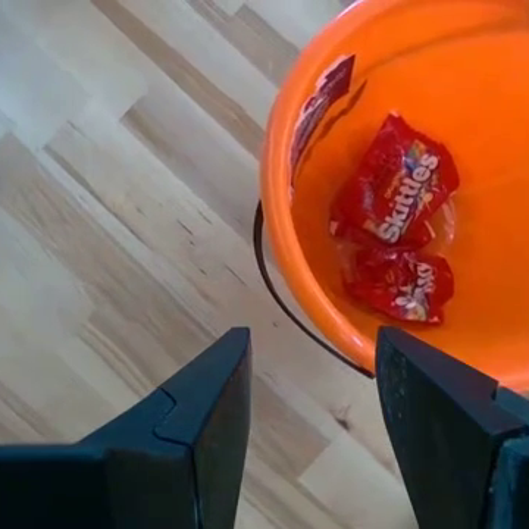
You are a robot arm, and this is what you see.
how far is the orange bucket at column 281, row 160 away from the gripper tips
Approx. 3.6 in.

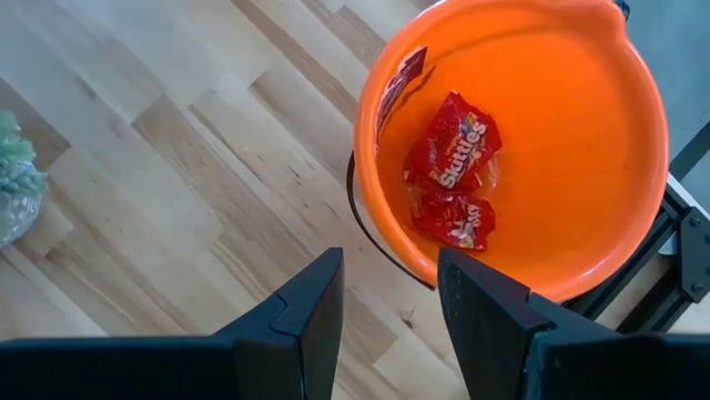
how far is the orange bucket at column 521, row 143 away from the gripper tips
Approx. 8.7 in.

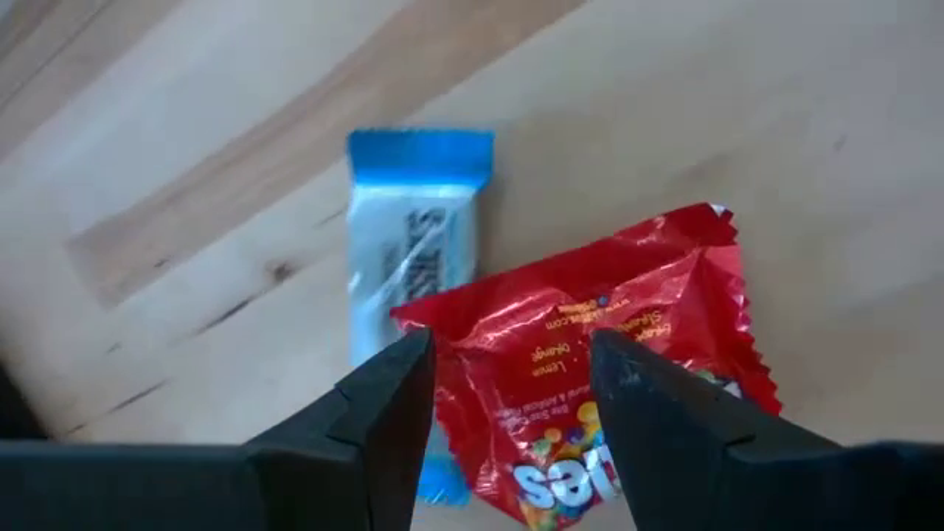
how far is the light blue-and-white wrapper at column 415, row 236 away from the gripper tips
Approx. 1.4 in.

